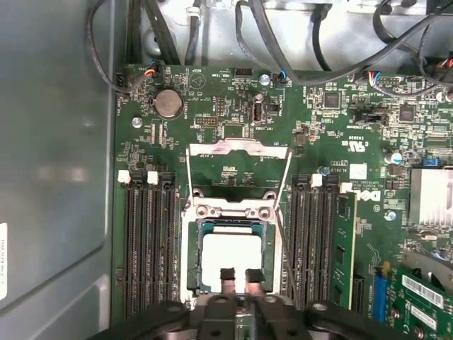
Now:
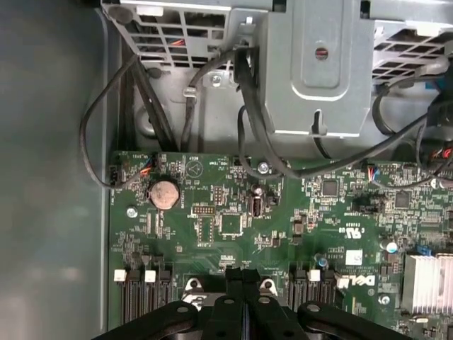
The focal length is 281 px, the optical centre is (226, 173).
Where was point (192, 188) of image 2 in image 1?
[195, 99]
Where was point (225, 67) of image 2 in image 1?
out of view
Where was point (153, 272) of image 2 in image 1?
[156, 174]
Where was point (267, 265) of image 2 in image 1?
[269, 177]
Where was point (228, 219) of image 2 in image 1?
[230, 129]
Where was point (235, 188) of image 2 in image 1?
[237, 99]
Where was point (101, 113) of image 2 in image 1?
[109, 22]
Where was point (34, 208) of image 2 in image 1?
[41, 55]
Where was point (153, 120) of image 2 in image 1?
[158, 37]
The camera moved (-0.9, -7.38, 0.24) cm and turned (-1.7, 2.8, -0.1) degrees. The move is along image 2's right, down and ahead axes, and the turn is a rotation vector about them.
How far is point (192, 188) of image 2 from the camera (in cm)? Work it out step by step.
Same point in image 1: (195, 99)
Lens distortion: small
Without the rotation = (195, 99) rotated by (1.7, -2.8, 0.1) degrees = (181, 89)
Disparity in y = 89 − 188 = -99 px
Pixels from centre = 89 − 173 = -84 px
Depth = (focal length × move down − pixels from centre × move ahead) ÷ disparity = (281 × (-7.38) − (-84) × 0.24) ÷ (-99) = (-2073.78 − (-20.16)) ÷ (-99) = -2053.62 ÷ (-99) = 20.7 cm
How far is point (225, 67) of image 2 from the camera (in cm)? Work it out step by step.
Same point in image 1: out of view, so can't triangulate
Depth ≈ 20.5 cm
